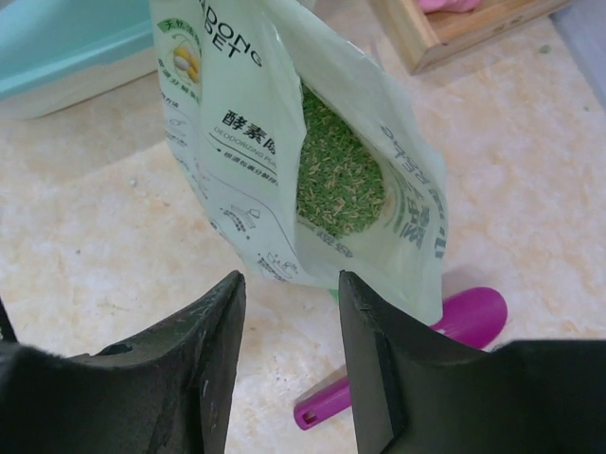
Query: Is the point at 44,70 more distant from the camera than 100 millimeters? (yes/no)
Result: yes
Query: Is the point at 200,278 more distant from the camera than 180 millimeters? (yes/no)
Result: yes
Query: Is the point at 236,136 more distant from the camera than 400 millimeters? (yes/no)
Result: no
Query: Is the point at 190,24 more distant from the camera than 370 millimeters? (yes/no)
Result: no
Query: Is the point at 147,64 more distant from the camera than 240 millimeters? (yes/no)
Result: yes
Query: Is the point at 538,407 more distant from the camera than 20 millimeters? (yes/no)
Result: yes
